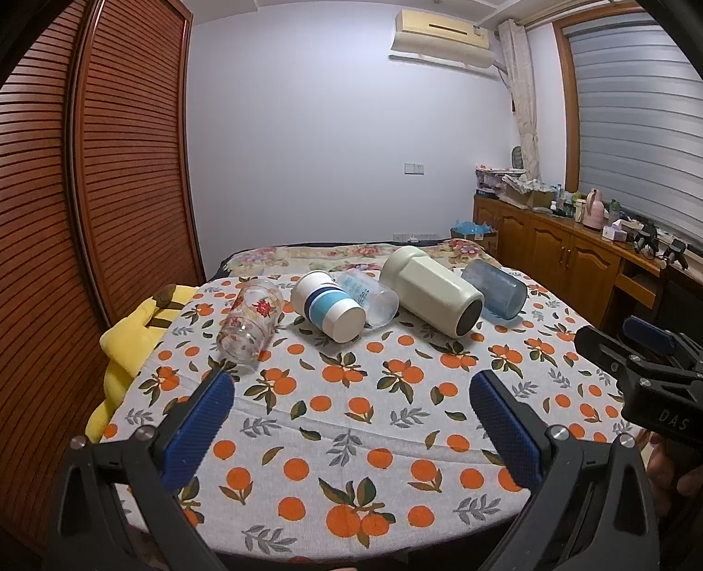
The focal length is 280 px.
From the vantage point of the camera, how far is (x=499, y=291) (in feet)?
1.225

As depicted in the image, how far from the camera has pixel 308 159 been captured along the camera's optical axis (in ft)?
6.637

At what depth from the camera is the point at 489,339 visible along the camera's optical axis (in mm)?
342

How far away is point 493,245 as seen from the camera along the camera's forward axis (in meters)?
1.955

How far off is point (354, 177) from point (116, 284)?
1873mm

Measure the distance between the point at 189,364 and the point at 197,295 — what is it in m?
0.197

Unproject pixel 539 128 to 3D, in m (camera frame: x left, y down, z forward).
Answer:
(-1.555, -1.313, 1.690)

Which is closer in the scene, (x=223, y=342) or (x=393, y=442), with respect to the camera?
(x=393, y=442)

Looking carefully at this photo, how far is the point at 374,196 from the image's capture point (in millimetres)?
2215

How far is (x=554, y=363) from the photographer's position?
0.283m

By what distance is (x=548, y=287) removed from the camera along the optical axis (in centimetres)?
146.1

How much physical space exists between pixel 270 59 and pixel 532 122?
2.142 metres

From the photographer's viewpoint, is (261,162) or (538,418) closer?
(538,418)

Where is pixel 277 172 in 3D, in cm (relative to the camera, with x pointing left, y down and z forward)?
(57.6, -88.5, 203.4)

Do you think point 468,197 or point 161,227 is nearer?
point 161,227

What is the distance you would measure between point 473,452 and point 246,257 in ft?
4.512

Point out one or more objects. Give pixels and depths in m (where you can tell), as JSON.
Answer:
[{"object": "clear plastic cup", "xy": [371, 298]}, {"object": "slatted wooden wardrobe", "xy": [103, 170]}, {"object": "yellow plush", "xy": [135, 335], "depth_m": 0.438}, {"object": "orange-print cloth", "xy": [355, 427], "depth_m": 0.227}, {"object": "blue-grey tumbler", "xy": [496, 289], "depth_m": 0.378}, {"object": "flowered clear glass", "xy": [250, 324]}]

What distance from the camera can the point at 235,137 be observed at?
185.9cm
